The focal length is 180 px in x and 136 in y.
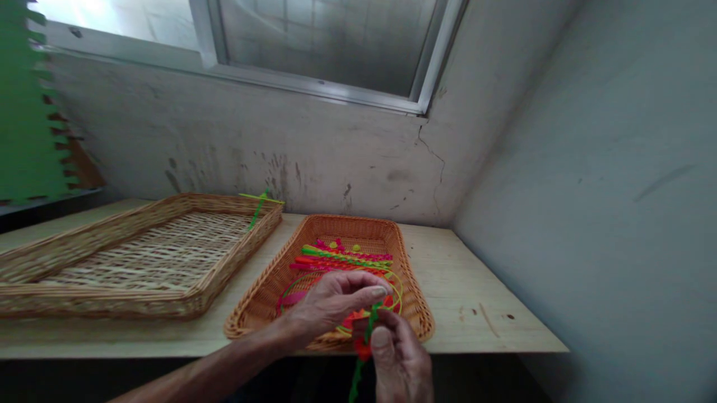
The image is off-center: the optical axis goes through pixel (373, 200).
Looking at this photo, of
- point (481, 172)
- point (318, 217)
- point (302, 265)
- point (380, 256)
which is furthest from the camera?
point (481, 172)

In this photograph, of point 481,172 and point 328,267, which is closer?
point 328,267

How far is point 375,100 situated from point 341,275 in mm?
671

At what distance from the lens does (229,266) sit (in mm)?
367

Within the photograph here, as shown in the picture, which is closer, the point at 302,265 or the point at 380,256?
the point at 302,265

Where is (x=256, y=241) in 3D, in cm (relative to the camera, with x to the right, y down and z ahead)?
(-31.3, 14.4, 46.9)

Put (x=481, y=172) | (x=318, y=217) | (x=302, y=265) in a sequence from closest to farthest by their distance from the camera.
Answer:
(x=302, y=265) < (x=318, y=217) < (x=481, y=172)

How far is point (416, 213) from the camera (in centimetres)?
79.7

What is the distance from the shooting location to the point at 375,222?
60.3 centimetres

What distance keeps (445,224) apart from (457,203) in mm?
157

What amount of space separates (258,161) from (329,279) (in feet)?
2.003

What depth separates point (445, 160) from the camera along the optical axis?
0.660m

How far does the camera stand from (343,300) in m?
0.179

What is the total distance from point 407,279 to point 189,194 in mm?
727

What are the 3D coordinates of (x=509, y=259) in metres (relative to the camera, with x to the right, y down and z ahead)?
(0.461, 0.261, 0.588)

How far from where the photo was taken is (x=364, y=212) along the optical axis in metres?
0.764

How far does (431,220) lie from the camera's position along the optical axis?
32.61 inches

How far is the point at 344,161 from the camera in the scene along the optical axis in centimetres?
62.8

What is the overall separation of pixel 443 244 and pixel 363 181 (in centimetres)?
43.6

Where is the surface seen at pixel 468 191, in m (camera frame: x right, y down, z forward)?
(0.391, -0.053, 0.713)

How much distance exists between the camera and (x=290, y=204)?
70.4 centimetres

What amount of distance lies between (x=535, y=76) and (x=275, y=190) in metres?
0.945

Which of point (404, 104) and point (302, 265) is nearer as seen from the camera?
point (302, 265)
